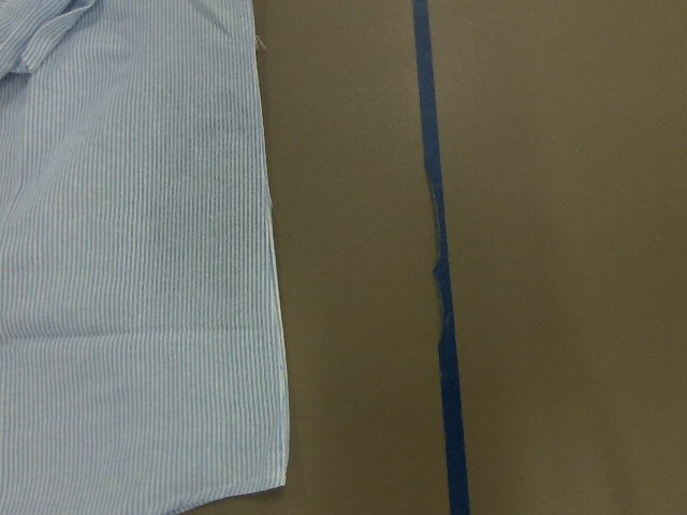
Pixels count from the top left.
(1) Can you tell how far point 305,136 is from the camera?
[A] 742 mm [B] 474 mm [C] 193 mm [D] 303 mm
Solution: [D]
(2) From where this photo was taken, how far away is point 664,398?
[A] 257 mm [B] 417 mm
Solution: [A]
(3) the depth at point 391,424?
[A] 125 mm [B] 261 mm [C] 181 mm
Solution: [B]
